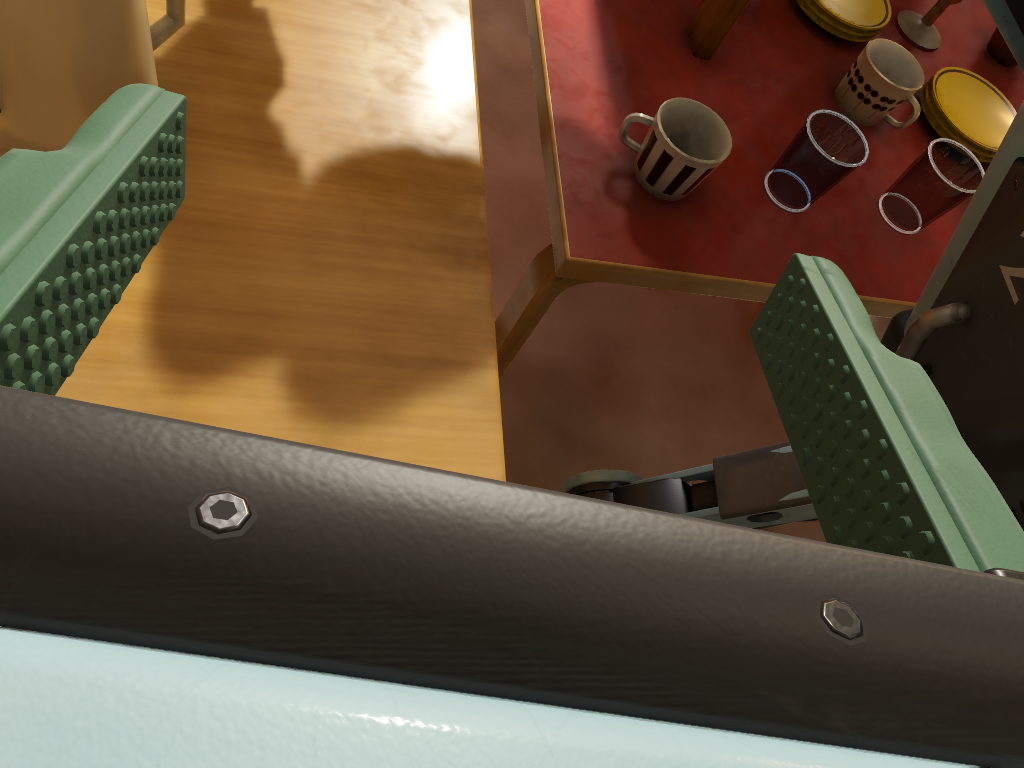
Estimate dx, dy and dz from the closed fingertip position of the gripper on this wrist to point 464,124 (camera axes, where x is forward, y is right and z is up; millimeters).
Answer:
(459, -33, 166)

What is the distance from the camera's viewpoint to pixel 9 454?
58 millimetres

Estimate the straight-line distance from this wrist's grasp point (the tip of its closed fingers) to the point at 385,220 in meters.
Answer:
0.414

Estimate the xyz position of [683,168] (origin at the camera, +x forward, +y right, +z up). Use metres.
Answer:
(0.739, 0.157, 0.197)

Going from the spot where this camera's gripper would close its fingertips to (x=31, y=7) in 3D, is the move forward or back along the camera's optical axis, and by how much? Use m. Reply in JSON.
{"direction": "forward", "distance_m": 0.222}

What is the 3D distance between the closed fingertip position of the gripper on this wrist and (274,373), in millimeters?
353

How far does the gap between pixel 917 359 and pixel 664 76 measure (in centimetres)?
44.0

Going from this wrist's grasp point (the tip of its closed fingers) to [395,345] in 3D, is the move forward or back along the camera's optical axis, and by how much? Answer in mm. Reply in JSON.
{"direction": "forward", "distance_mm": 359}

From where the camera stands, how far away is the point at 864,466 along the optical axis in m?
0.117

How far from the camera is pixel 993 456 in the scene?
0.486 metres

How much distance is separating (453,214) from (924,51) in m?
0.828

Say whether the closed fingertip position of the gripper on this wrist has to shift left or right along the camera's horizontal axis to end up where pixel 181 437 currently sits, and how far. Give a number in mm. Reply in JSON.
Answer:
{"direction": "left", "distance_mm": 23}

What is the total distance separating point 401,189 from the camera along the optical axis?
0.563 meters

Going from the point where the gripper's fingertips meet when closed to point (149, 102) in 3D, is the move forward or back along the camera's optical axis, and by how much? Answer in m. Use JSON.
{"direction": "back", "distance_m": 0.023}

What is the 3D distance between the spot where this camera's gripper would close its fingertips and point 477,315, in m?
0.389

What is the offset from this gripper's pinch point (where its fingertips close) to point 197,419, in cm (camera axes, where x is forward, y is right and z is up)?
(29.9, -17.2, -4.9)

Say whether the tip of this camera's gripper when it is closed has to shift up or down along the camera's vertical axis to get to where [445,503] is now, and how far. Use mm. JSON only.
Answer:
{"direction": "down", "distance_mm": 39}

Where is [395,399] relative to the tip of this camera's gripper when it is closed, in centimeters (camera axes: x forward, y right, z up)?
(34.2, -6.8, -3.9)

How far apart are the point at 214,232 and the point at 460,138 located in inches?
7.79

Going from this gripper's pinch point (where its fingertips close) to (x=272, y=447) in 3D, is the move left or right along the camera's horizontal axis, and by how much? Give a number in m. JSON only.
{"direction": "left", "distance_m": 0.016}
